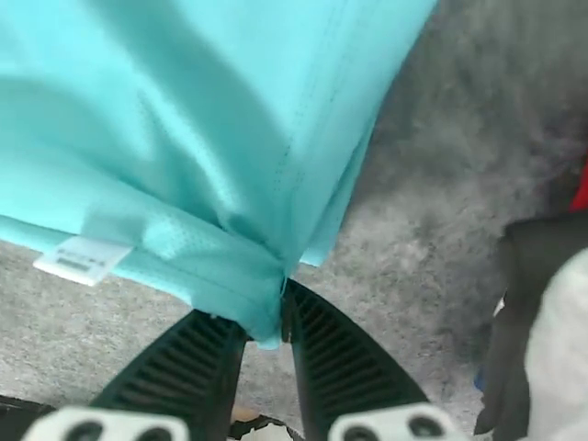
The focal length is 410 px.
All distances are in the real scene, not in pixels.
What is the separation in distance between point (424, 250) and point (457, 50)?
0.232 feet

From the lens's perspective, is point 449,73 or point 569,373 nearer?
point 569,373

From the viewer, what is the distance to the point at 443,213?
0.468 ft

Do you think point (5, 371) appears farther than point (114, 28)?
Yes

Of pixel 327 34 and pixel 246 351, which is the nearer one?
pixel 327 34

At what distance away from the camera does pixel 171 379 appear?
0.088m

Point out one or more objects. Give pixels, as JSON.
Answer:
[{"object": "small white label", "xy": [82, 256]}]

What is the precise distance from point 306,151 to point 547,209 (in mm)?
83

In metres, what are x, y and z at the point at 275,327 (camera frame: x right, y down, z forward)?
(-0.008, 0.033, 0.126)

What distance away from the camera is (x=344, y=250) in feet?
0.513

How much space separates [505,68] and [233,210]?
86mm

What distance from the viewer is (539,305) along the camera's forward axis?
9.2 cm

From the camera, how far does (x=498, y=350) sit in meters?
0.117

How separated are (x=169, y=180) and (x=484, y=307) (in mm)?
131

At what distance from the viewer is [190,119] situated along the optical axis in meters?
0.117

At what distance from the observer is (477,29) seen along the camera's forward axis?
0.108 metres

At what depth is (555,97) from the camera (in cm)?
11.6

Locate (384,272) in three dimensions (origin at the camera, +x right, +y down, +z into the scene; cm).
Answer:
(3.2, 2.0, 16.2)
